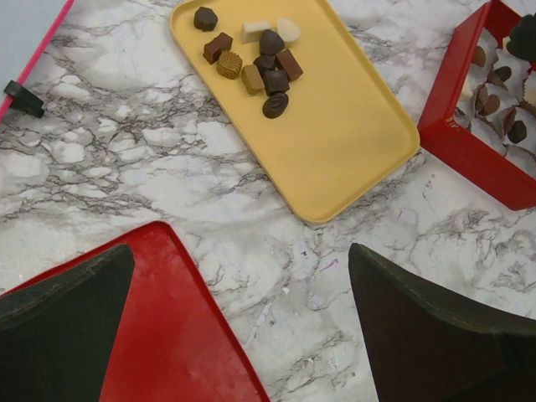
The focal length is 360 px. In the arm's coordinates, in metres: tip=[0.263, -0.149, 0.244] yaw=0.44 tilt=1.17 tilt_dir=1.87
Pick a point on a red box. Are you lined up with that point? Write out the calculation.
Red box: at (450, 141)
Going straight down, the gripper lands at: (179, 284)
Offset right in the image: about 0.329 m
Offset up in the image: about 0.181 m
Image right, in the arm's axes = (cos(yaw), sin(yaw)) = (cos(0.44), sin(0.44)) = (0.905, 0.426)
Image up, in the arm's axes = (-sin(yaw), cos(yaw)) = (-0.426, 0.905)
Move = offset right * image right + offset up * image up = 0.329 * (0.905, 0.426) + 0.181 * (-0.426, 0.905) = (0.221, 0.304) m
Target = tip + move = (0.263, -0.149) + (0.221, 0.304) = (0.484, 0.155) m
Length of the move = sqrt(0.221^2 + 0.304^2) = 0.376 m
Lined up (within 0.02 m)? 0.376 >= 0.02, so no
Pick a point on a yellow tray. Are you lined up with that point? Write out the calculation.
Yellow tray: at (341, 138)
Going straight down, the gripper lands at: (179, 284)
Offset right in the image: about 0.191 m
Offset up in the image: about 0.182 m
Image right, in the arm's axes = (cos(yaw), sin(yaw)) = (cos(0.44), sin(0.44)) = (0.905, 0.426)
Image up, in the arm's axes = (-sin(yaw), cos(yaw)) = (-0.426, 0.905)
Move = offset right * image right + offset up * image up = 0.191 * (0.905, 0.426) + 0.182 * (-0.426, 0.905) = (0.095, 0.246) m
Target = tip + move = (0.263, -0.149) + (0.095, 0.246) = (0.358, 0.097) m
Length of the move = sqrt(0.095^2 + 0.246^2) = 0.264 m
Lined up (within 0.02 m)? 0.264 >= 0.02, so no
